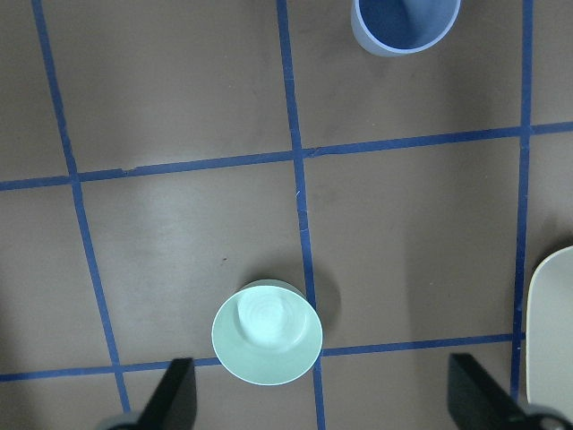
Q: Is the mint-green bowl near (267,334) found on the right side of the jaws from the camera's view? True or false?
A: False.
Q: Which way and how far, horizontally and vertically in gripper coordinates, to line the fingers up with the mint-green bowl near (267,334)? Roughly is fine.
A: Left 4 centimeters, down 12 centimeters.
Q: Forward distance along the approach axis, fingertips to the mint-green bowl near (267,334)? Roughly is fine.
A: 32 centimeters.
